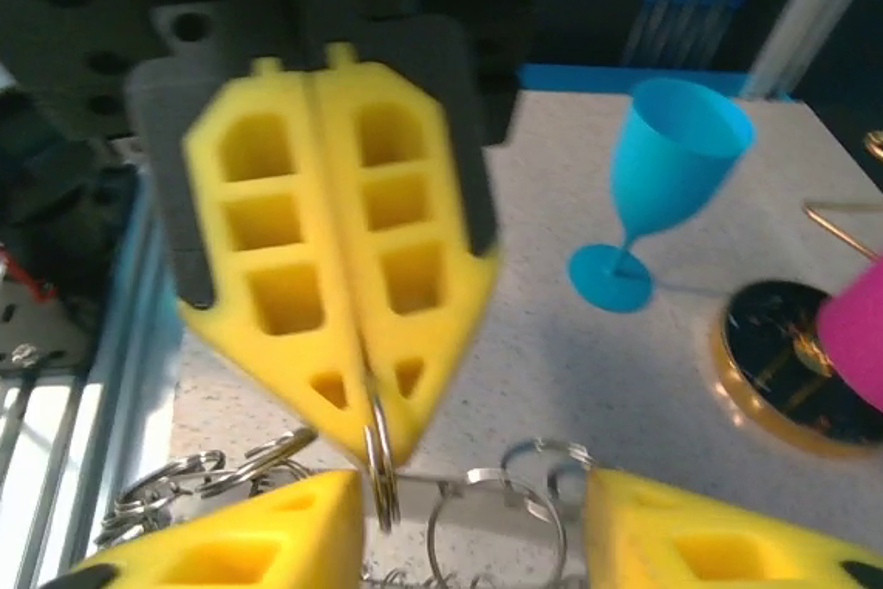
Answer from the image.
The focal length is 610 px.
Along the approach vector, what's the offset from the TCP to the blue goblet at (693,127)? 36.3 centimeters
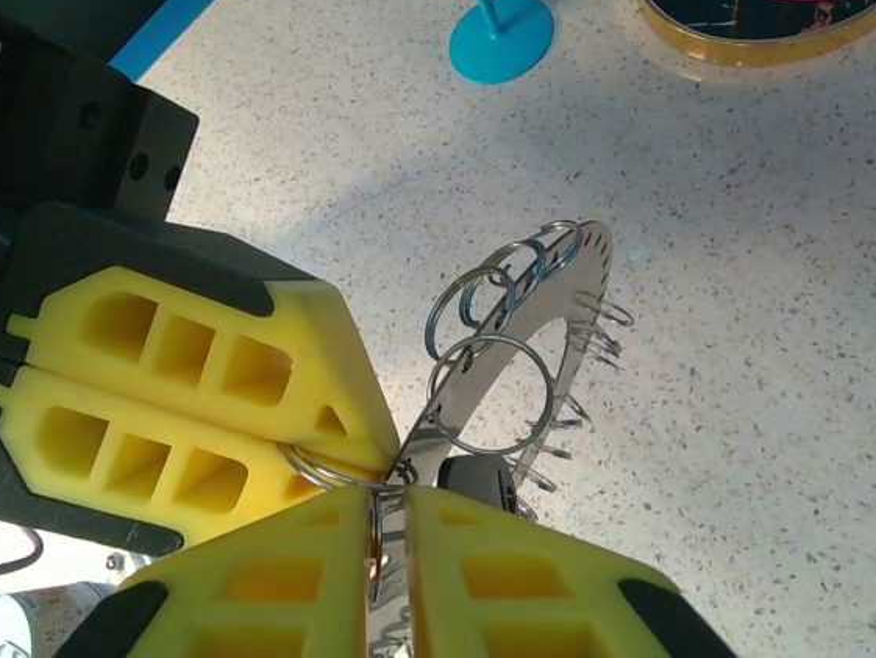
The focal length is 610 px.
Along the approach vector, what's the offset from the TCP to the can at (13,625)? 17.6 centimeters
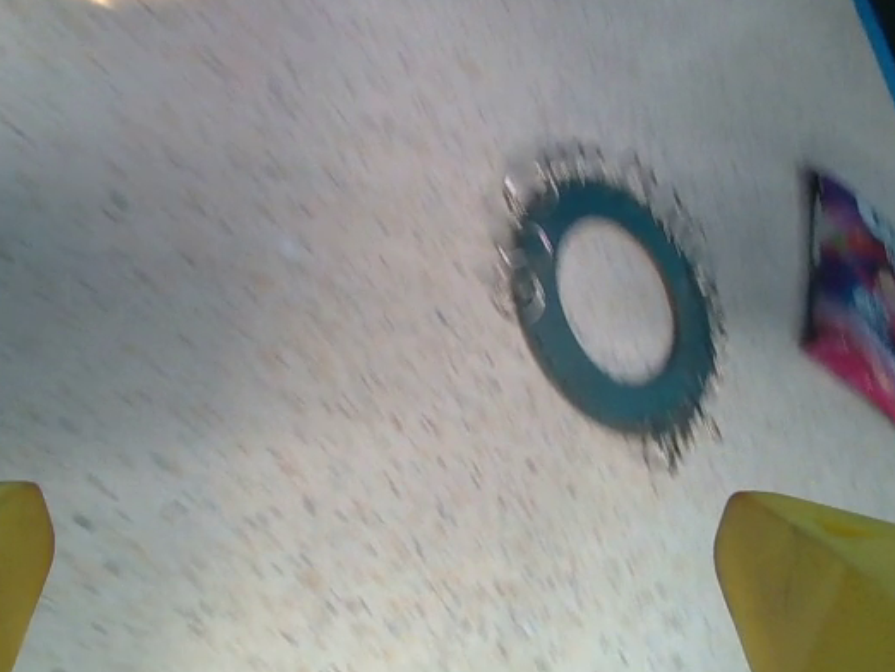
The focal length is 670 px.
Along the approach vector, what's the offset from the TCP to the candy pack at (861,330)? 29.0 centimeters
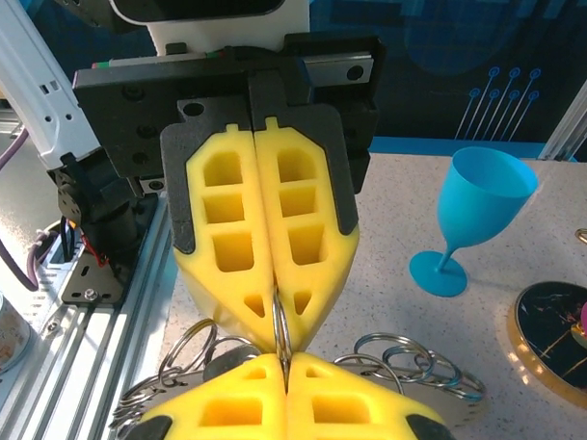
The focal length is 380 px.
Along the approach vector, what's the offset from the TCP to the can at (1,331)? 20.8 centimeters
